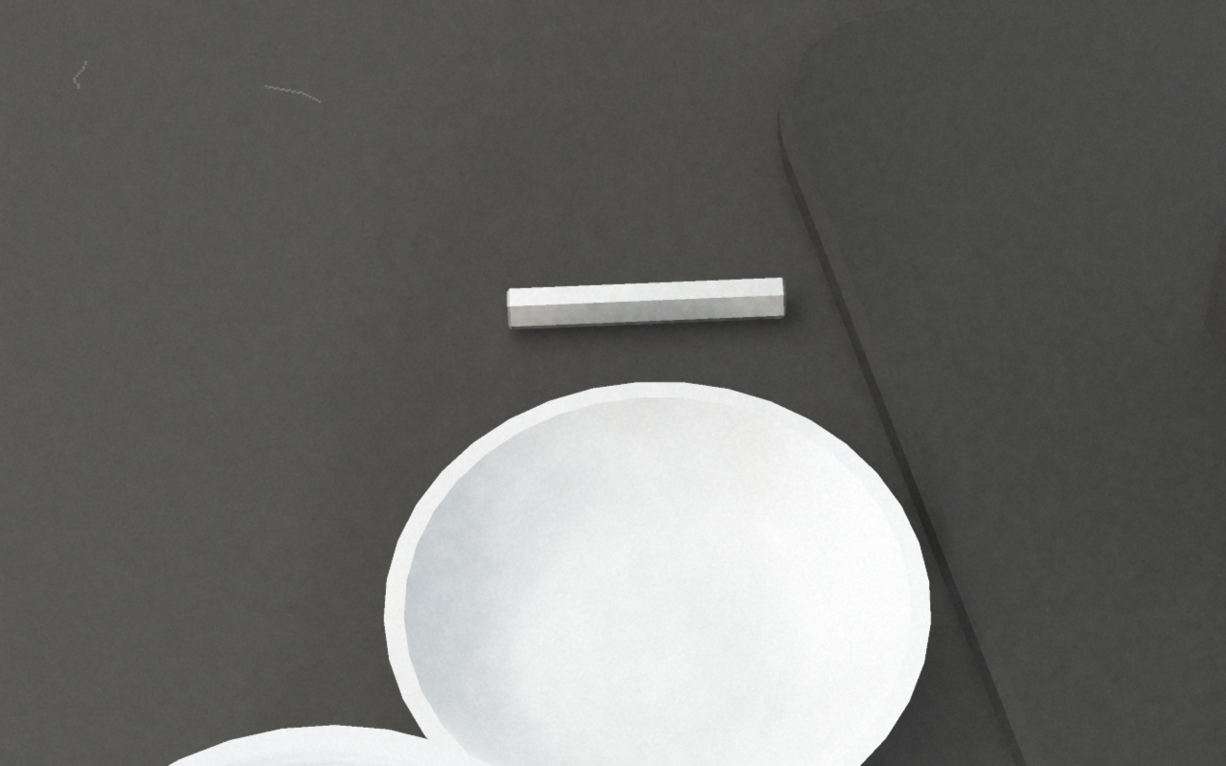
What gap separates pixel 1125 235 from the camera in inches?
21.02

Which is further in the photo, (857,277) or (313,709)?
(857,277)

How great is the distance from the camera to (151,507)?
1.699 ft

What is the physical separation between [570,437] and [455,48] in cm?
10.1

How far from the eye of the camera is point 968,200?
539 mm

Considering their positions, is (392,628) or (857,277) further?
(857,277)

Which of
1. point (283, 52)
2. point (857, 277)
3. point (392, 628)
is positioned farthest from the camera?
point (283, 52)

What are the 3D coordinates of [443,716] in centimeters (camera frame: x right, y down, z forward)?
(-2.5, 4.9, 47.4)

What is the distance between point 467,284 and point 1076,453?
10.8 cm

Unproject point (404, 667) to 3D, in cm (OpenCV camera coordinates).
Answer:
(-3.1, 4.2, 47.6)

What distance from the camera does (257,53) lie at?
0.577m

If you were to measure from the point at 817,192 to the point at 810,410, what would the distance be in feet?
0.130

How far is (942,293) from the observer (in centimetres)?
52.7

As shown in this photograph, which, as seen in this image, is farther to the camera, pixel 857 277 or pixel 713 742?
pixel 857 277

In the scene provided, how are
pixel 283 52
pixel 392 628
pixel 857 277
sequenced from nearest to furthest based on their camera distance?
pixel 392 628
pixel 857 277
pixel 283 52

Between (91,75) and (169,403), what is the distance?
76 mm

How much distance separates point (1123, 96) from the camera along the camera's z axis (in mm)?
552

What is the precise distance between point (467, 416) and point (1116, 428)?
0.346 feet

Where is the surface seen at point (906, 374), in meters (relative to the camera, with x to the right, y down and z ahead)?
(0.047, -0.001, 0.518)

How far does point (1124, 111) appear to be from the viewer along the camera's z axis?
550 mm

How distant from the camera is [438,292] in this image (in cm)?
54.3

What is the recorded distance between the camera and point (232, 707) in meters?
0.495

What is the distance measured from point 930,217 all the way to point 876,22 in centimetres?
4.5
